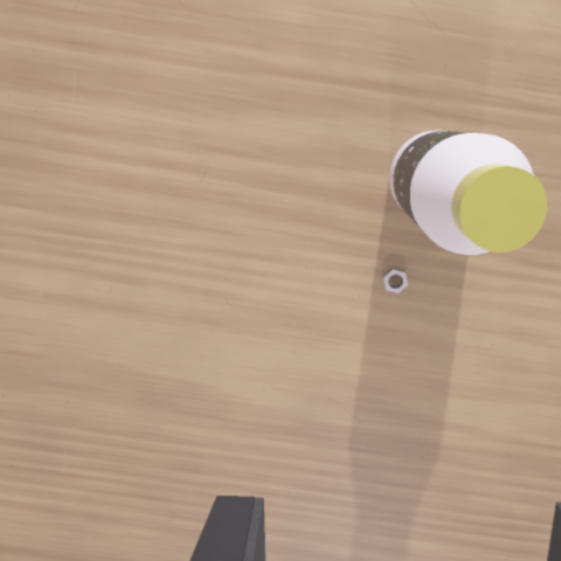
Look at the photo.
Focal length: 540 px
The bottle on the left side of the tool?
no
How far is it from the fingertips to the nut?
about 19.1 centimeters
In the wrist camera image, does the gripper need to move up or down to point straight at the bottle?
up
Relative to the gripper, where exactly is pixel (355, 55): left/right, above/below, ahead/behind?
left by 0.6 centimeters, then up by 13.1 centimeters, then forward by 19.4 centimeters
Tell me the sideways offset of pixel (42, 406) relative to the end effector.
left by 19.9 centimeters
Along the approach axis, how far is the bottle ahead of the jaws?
about 7.7 centimeters
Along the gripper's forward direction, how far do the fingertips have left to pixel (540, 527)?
about 19.6 centimeters
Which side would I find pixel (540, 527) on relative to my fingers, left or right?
right
